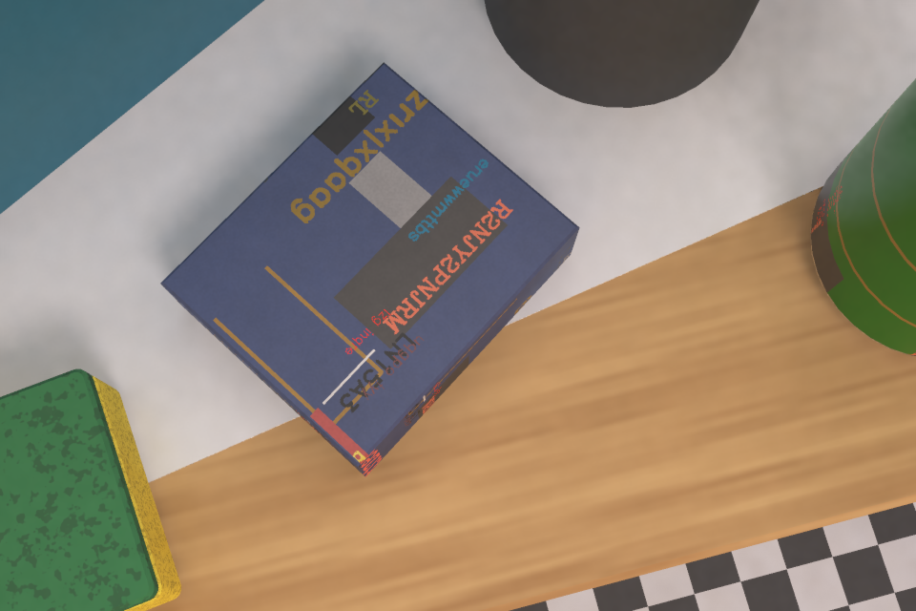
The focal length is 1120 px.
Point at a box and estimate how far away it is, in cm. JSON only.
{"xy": [373, 266], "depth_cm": 29.0}
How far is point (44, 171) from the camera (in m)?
0.321
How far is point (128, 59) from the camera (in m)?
0.309
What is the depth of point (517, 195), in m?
0.295
